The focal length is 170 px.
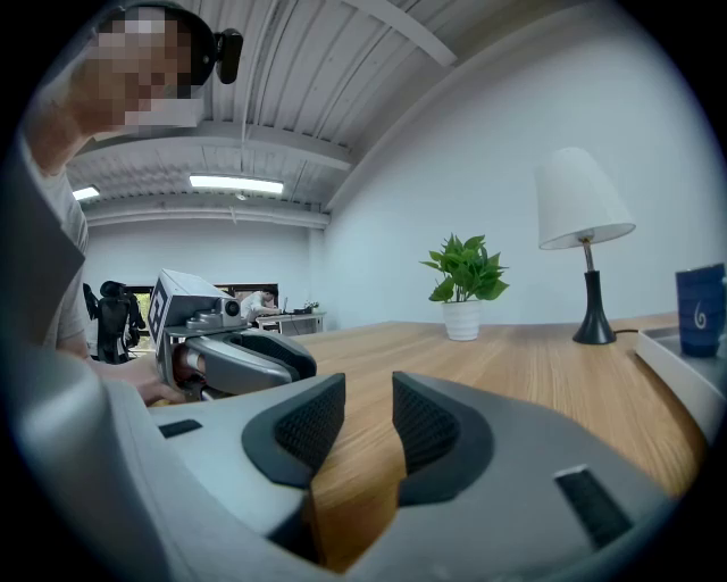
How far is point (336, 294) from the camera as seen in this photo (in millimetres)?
2647

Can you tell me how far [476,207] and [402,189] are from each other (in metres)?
0.757

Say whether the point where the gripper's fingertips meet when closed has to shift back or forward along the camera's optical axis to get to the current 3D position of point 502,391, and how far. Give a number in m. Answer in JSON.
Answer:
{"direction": "forward", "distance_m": 0.042}

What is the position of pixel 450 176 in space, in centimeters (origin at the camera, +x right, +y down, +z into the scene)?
(63.4, -82.7, 106.4)

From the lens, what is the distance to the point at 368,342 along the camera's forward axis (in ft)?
1.603

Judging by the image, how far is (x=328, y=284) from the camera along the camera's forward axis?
2906 millimetres

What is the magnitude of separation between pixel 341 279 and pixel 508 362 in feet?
7.824

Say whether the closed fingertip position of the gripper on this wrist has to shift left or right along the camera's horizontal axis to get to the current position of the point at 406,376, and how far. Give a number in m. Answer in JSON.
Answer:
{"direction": "right", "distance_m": 0.032}

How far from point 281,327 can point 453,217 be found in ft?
9.398

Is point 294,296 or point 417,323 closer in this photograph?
point 417,323

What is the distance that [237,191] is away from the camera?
196.7 cm

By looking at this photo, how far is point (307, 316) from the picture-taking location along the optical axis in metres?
2.252

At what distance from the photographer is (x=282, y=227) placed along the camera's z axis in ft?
9.960

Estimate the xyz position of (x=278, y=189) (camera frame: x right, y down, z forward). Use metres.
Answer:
(-1.112, -1.280, 1.905)

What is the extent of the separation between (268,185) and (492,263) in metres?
2.423

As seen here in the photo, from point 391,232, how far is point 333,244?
1.382 m

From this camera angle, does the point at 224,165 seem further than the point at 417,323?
Yes

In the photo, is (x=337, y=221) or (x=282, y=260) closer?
(x=337, y=221)

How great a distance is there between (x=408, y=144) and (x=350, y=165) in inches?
35.65

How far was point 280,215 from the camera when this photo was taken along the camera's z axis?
8.440ft

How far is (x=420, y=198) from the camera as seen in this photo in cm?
130.7

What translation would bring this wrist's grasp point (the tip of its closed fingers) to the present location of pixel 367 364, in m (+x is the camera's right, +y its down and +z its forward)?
(0.012, 0.094, 0.207)

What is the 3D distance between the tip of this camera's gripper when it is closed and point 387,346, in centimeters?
34.5

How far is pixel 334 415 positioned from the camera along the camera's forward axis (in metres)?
0.092

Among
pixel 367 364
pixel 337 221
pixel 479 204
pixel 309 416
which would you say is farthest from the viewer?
pixel 337 221

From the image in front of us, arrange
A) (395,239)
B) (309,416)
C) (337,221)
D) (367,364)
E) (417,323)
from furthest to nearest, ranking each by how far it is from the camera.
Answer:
(337,221) → (395,239) → (417,323) → (367,364) → (309,416)

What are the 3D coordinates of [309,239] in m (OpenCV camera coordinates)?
(-1.067, -0.944, 3.154)
